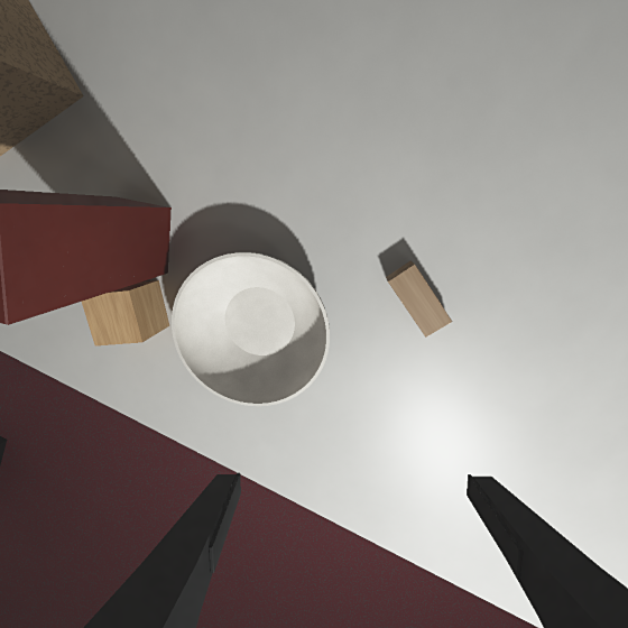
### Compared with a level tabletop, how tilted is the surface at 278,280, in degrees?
31°.

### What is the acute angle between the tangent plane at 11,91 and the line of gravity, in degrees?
0°.

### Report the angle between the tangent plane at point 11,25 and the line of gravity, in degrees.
0°.

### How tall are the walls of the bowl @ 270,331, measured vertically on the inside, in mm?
34 mm.

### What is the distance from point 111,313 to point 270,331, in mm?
135 mm.

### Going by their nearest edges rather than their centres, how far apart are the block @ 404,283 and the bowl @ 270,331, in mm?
56 mm.

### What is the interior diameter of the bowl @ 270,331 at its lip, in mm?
131 mm.

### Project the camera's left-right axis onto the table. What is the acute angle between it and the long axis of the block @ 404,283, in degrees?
54°.

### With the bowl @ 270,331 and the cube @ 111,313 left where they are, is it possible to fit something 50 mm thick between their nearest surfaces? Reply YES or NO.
NO.

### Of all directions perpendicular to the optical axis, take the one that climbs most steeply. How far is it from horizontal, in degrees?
18°.

